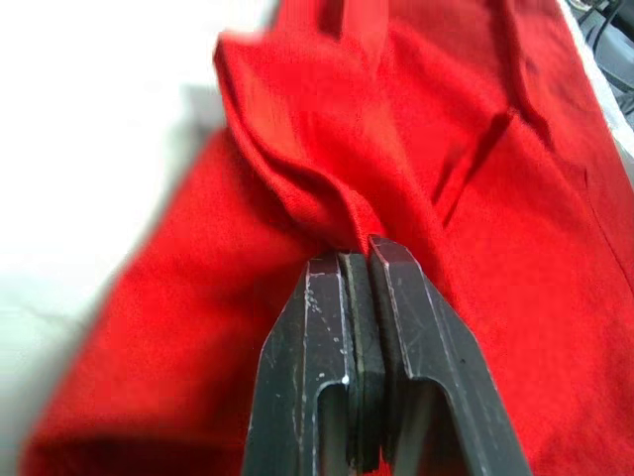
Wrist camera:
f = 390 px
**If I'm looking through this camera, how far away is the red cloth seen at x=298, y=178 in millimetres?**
Around 99 millimetres.

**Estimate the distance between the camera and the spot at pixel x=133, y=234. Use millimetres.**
Around 97 millimetres.

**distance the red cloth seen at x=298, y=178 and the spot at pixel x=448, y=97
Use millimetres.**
Around 96 millimetres.

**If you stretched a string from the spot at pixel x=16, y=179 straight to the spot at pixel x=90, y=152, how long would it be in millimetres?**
Around 19 millimetres.

